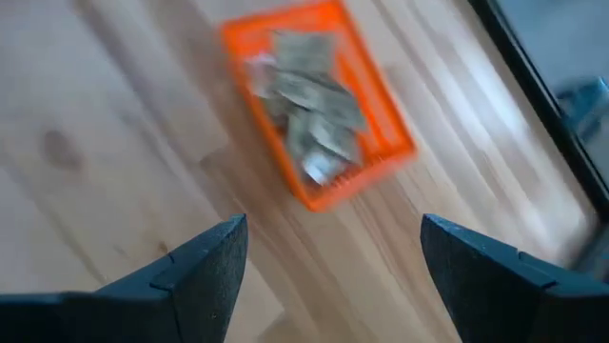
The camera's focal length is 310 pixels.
**Question:** what is distance of the filled bin at pixel (319, 114) to the camera
[millimetres] Just the number.
**Answer:** 269

**Question:** From where this photo was taken, how far away is the surface at (4, 228) in millimetres? Just the number.
**Answer:** 205

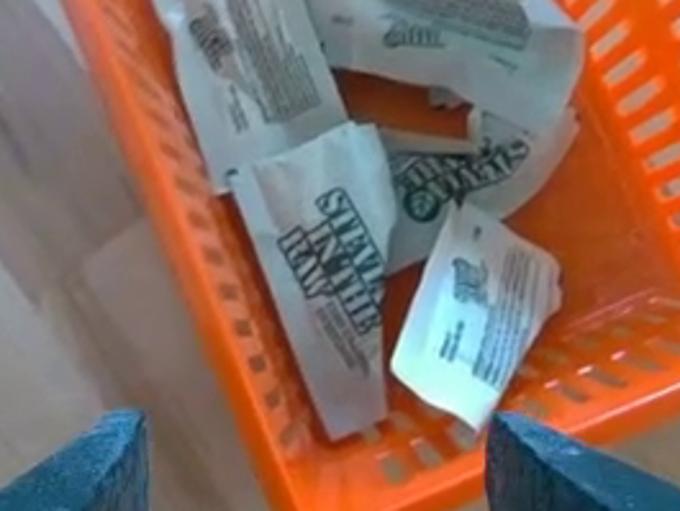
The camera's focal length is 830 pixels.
**Question:** what is distance of the surface at (588, 324) to the camera
[millimetres] Just the number.
**Answer:** 192

**Question:** From where this photo was taken, how far away is the surface at (635, 229) in millimetres? Just the number.
**Answer:** 198

